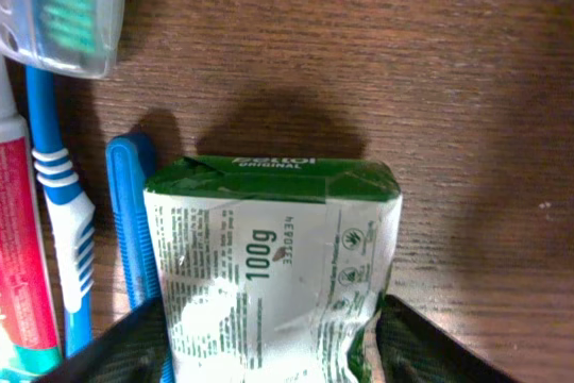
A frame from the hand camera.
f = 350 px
With the picture turned half a revolution, where would the gripper lie relative to the blue-and-white toothbrush located at (60, 202), right or left?
left
Taking error as where the robot ended minus where it should be, in image x increasing rightward: if it should be at the green-and-white soap pack located at (274, 255) but ended at the blue-and-white toothbrush located at (60, 202), is the error positive or negative?
negative
To keep a tool well away from the blue stick located at (132, 213), on which side of the green-and-white soap pack located at (274, 255) should it wait, right or left in the image?
right
After mirroring the image left-to-right, is the blue stick located at (132, 213) on the left or right side?
right
